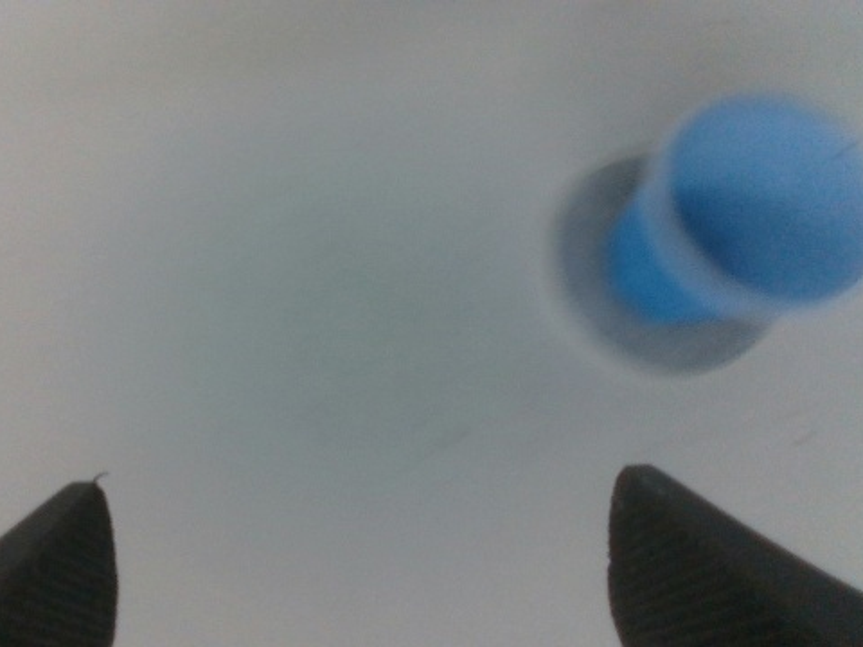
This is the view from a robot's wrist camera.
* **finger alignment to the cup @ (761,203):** Right 14cm and up 1cm
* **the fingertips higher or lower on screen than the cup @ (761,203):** Lower
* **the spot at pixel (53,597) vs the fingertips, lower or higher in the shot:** Lower
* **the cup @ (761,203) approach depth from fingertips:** 17cm
